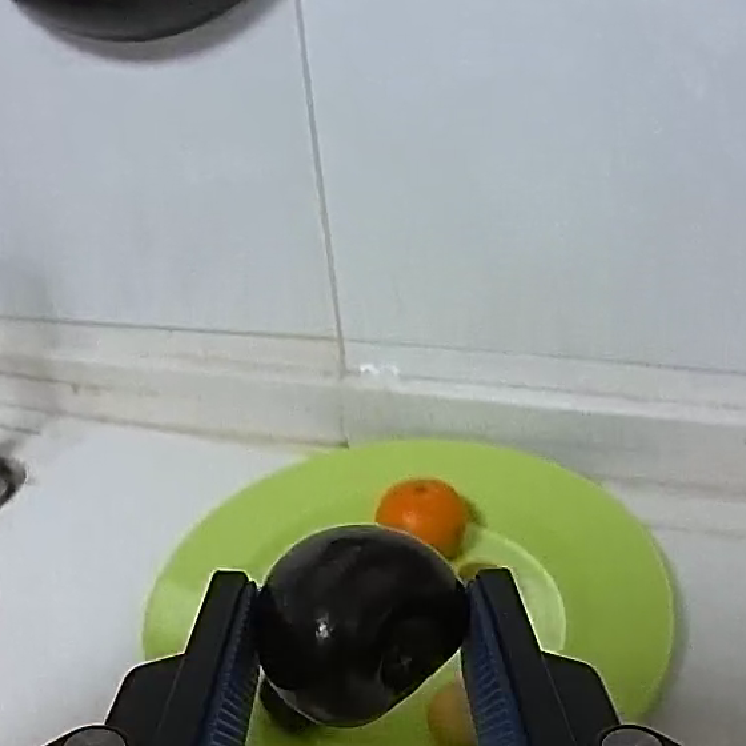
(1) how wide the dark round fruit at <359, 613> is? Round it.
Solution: Best guess: 3 centimetres.
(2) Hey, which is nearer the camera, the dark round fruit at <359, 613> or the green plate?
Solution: The dark round fruit, it seems.
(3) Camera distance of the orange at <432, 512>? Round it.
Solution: The depth is 36 centimetres.
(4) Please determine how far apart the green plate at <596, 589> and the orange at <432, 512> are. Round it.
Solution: roughly 8 centimetres
